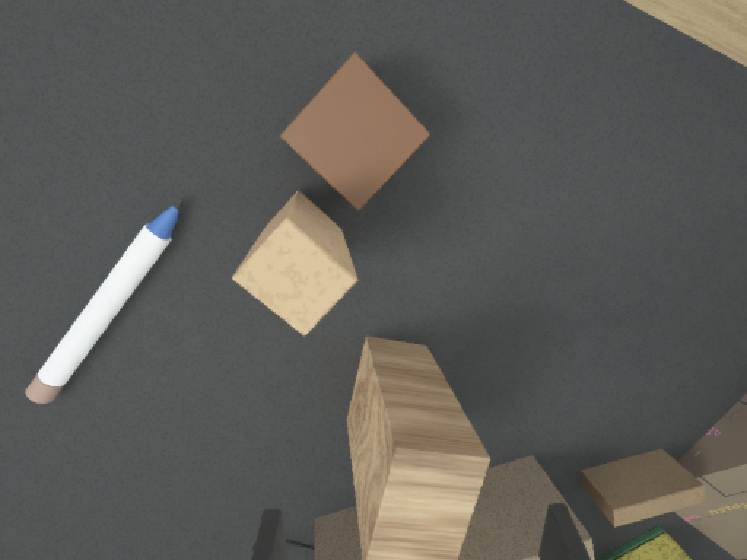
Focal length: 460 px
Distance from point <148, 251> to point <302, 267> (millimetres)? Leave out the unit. 124
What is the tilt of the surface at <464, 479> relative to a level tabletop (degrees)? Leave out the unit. 0
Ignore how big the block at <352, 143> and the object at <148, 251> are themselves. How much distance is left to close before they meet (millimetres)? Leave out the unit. 61
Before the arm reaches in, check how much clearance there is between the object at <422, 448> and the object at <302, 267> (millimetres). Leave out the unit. 56
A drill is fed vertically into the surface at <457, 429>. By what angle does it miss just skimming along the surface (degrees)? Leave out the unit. 0
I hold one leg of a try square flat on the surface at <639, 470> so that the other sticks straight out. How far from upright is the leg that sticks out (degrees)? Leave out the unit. 90
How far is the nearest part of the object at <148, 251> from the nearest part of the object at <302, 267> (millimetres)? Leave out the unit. 42
